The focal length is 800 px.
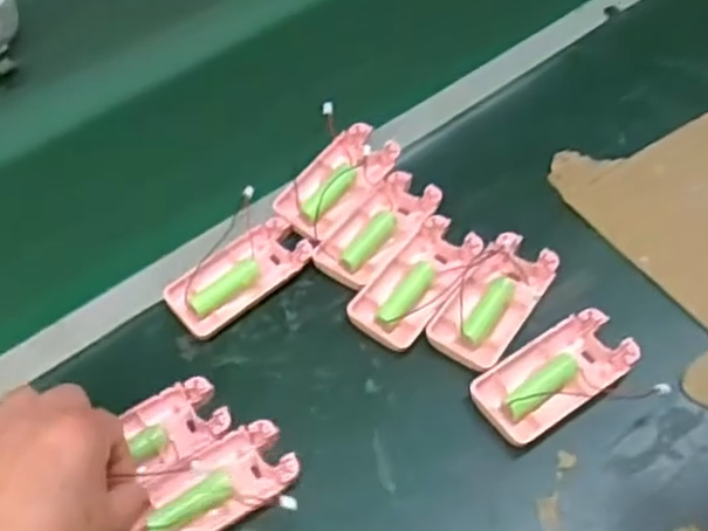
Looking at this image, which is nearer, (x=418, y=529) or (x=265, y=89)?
(x=418, y=529)

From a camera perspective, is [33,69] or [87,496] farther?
[33,69]

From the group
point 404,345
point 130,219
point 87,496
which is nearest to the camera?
point 87,496

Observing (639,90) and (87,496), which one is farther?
(639,90)

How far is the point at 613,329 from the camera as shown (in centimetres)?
49.7

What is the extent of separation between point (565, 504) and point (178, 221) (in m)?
0.351

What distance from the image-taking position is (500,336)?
483 millimetres

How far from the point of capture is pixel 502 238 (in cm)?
51.8

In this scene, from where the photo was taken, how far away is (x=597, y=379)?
18.57 inches

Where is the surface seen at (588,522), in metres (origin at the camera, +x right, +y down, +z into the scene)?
(0.122, 0.134, 0.424)

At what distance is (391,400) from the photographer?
1.537ft

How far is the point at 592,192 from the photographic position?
571 millimetres

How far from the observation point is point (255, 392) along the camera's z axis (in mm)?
476

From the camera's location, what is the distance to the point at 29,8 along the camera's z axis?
0.724 metres

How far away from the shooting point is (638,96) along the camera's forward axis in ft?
2.022

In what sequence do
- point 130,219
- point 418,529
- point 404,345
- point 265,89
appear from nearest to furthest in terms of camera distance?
point 418,529 → point 404,345 → point 130,219 → point 265,89

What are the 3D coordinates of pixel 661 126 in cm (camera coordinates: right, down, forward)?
(22.4, -10.1, 59.5)

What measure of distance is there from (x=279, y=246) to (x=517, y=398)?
0.181 meters

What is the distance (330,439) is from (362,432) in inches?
0.73

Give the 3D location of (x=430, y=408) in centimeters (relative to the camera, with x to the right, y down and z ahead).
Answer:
(4.4, 8.3, 46.3)

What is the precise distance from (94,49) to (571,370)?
0.492 metres

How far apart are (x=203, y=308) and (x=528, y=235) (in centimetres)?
22.1

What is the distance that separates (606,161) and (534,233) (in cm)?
8.4
